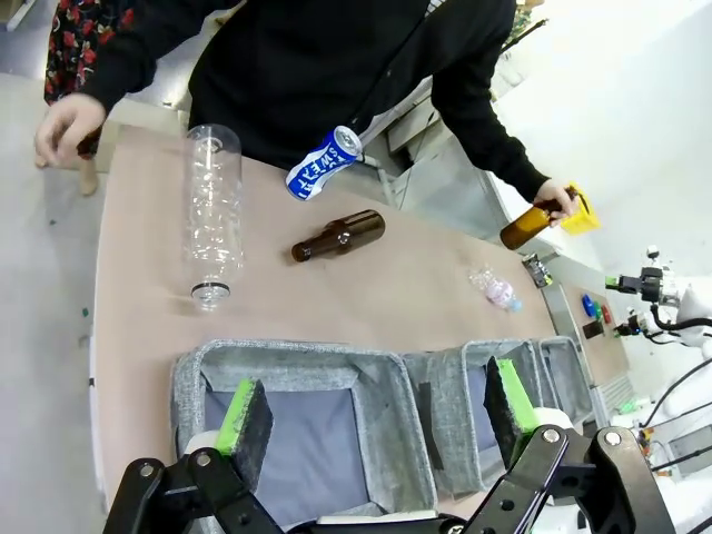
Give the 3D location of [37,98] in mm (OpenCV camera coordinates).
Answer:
(-1261, -685, 1113)

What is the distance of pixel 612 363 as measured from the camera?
2.045m

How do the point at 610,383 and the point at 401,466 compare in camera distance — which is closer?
the point at 401,466

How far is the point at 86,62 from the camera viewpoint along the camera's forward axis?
0.789 meters

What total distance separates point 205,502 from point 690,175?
12.407 feet

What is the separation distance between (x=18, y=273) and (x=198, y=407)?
3.515 ft

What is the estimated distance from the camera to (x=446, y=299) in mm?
791

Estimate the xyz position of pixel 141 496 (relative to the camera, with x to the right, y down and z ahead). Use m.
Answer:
(-0.052, 0.054, 0.077)

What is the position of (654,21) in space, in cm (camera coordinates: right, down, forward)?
(150.5, -127.4, 134.3)

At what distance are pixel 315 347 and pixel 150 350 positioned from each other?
17.4cm

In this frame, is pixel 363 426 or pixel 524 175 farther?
pixel 524 175

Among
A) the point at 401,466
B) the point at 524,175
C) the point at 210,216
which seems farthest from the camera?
the point at 524,175

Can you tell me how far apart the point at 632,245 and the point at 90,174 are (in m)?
3.711

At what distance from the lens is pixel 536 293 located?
46.33 inches

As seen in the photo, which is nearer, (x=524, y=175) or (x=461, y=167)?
(x=524, y=175)

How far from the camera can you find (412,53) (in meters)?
0.568

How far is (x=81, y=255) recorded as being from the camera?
1077 millimetres

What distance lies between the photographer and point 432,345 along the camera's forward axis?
27.42 inches

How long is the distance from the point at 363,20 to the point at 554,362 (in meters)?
0.956

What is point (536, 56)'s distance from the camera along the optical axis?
2.027 meters

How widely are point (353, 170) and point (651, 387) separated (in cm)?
287.6

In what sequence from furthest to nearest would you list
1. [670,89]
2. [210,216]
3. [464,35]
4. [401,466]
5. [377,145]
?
[377,145] > [670,89] > [464,35] > [401,466] > [210,216]

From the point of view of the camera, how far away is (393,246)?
0.745 metres
